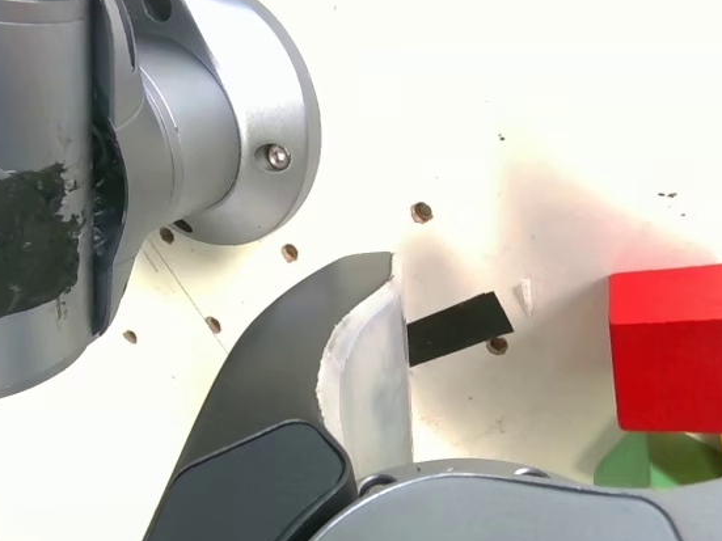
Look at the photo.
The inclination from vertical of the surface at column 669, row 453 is 0 deg.
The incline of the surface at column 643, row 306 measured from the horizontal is 90 deg.
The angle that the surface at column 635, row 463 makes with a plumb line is 2 deg.
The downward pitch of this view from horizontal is 56 deg.
